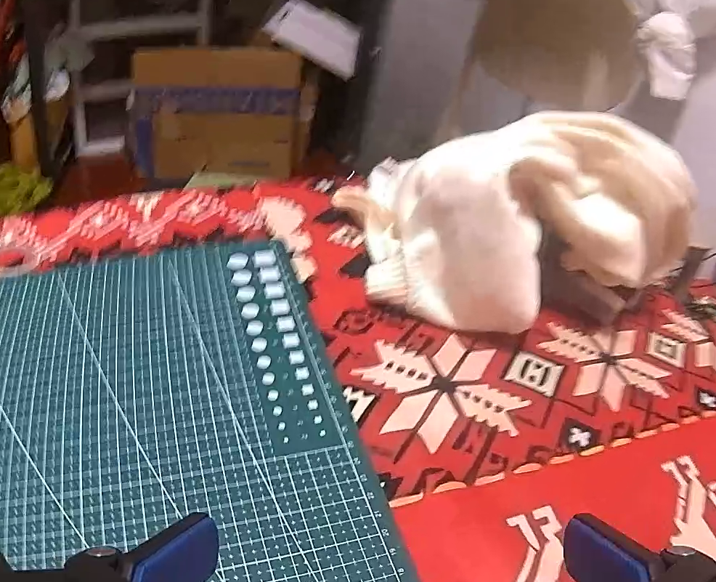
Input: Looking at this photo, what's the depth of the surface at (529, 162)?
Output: 0.325m
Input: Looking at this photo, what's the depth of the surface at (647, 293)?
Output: 0.419m
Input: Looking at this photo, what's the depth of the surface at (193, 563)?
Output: 0.111m
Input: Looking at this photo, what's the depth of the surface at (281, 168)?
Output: 1.591m
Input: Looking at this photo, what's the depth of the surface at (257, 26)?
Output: 1.509m
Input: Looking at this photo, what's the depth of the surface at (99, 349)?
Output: 0.292m
